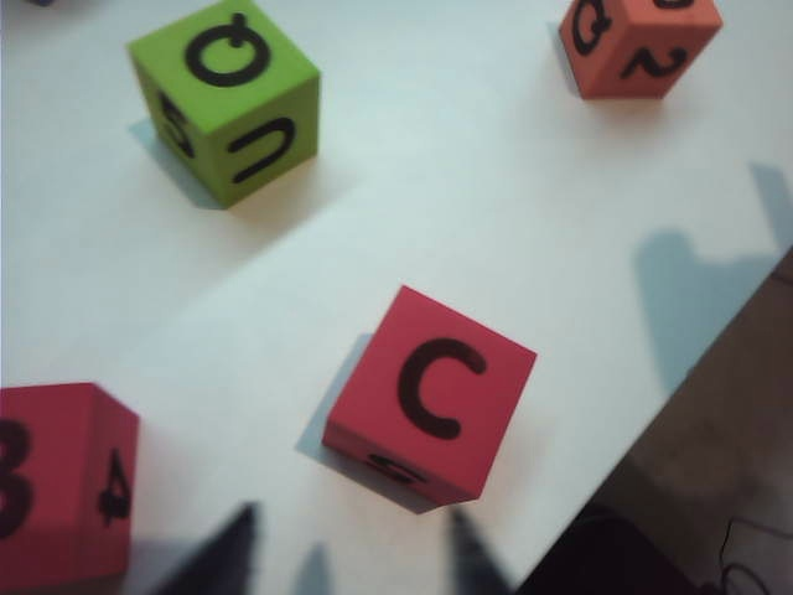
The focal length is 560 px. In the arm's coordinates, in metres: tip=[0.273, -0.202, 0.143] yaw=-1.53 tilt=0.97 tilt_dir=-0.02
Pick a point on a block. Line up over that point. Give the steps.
Block: at (423, 409)
Where the gripper would land: (345, 554)
Gap right in the picture ≈ 0.020 m
Gap up in the picture ≈ 0.038 m
Picture right, in the arm's axes = (cos(yaw), sin(yaw)) = (cos(-1.53), sin(-1.53)) = (0.041, -0.999)
Picture up, in the arm's axes = (-sin(yaw), cos(yaw)) = (0.999, 0.041)
Move = gap right * picture right + gap up * picture up = 0.020 * (0.041, -0.999) + 0.038 * (0.999, 0.041) = (0.039, -0.018) m
Goal = tip + move = (0.273, -0.202) + (0.039, -0.018) = (0.312, -0.220) m
Distance to move = sqrt(0.039^2 + (-0.018)^2) = 0.043 m
Lined up before the move (within 0.02 m)? 0.043 >= 0.02, so no
